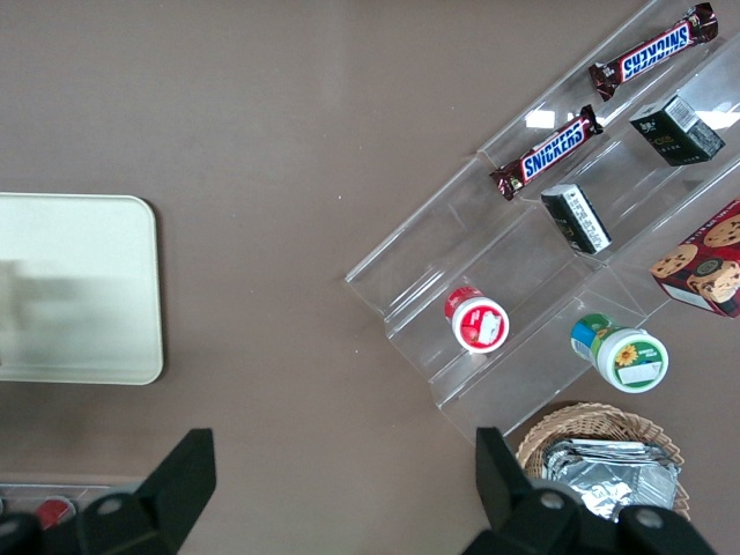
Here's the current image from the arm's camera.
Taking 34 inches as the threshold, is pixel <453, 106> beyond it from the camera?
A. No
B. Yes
A
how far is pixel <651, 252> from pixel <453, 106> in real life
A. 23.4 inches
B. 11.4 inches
B
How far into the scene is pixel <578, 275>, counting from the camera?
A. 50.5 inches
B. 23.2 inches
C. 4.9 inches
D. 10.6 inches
B
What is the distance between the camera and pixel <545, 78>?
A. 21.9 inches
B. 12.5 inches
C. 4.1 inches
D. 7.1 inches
A
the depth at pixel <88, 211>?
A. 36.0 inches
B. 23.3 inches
B
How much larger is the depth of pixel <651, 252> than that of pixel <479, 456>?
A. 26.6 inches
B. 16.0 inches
B
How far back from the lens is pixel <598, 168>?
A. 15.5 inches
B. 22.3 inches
B
